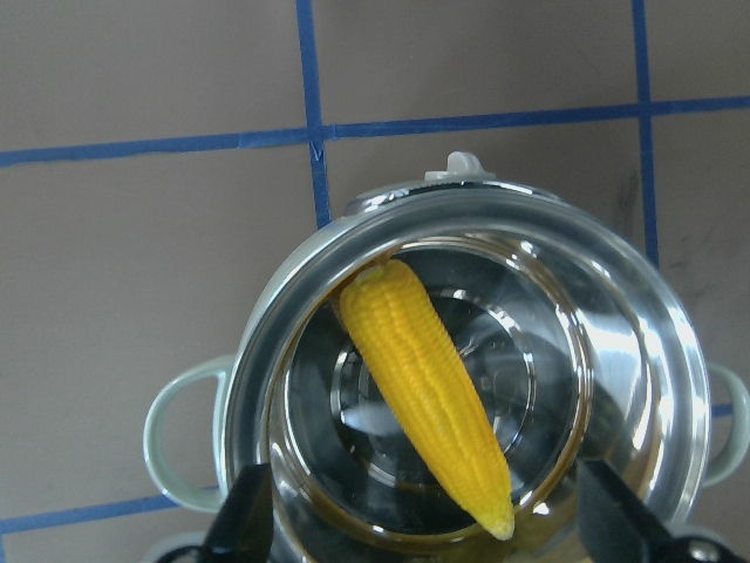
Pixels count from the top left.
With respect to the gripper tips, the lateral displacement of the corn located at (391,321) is 5mm to the left.
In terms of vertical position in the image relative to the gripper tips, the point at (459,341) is further up.
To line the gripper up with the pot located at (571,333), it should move 103mm to the right and 10mm up.
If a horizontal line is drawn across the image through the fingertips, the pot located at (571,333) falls above it.
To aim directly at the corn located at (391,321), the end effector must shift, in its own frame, up.
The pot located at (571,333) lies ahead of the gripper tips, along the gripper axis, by 165mm.
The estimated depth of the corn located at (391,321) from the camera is 280mm.
